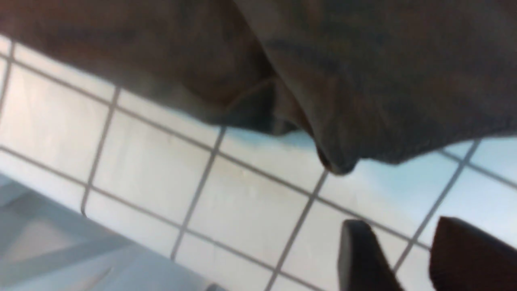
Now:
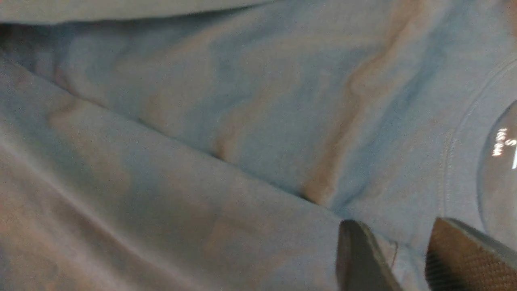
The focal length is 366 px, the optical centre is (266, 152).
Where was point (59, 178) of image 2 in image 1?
out of view
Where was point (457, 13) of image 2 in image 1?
out of view
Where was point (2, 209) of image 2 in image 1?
out of view
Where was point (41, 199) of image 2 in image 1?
out of view
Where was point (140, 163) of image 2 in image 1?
out of view
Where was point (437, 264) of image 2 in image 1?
on the gripper
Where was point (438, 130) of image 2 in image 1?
out of view
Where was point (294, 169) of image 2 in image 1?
out of view
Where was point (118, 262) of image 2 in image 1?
out of view
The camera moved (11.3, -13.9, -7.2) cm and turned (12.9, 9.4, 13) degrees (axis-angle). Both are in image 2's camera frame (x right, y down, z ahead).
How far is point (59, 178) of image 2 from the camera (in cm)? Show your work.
Match in image 1: out of view, so can't triangulate
Depth ≈ 22.1 cm
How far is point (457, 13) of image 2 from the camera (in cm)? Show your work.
Match in image 1: out of view, so can't triangulate
Depth ≈ 23.4 cm
